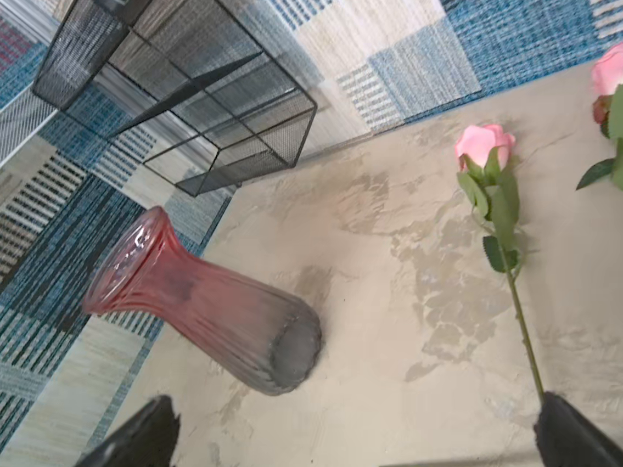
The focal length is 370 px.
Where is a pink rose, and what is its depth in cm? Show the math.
Pixel: (485, 137)
Edges: (454, 148), (514, 145)
Span in pixels = sqrt((514 - 454)^2 + (148 - 145)^2) = 60 px
Physical span: about 6.0 cm
Distance from the camera = focal length * physical span / span in pixels = 370 * 6.0 / 60 = 37.0 cm
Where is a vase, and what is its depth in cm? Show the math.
Pixel: (251, 325)
Edges: (109, 253), (319, 348)
Span in pixels = sqrt((319 - 109)^2 + (348 - 253)^2) = 230 px
Physical span: about 22.3 cm
Distance from the camera = focal length * physical span / span in pixels = 370 * 22.3 / 230 = 35.9 cm
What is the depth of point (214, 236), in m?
0.800
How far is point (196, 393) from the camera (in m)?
0.522
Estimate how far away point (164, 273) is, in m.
0.311
